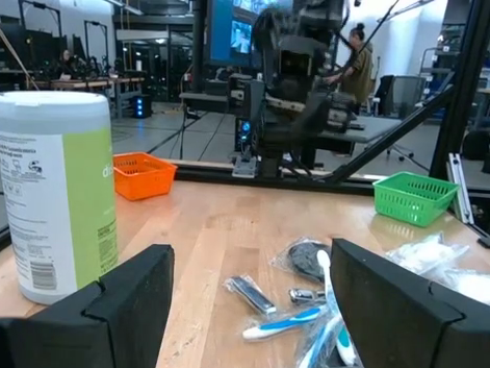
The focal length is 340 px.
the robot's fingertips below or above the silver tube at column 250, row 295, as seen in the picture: above
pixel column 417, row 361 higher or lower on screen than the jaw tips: lower
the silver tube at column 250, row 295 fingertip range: 29.0 cm
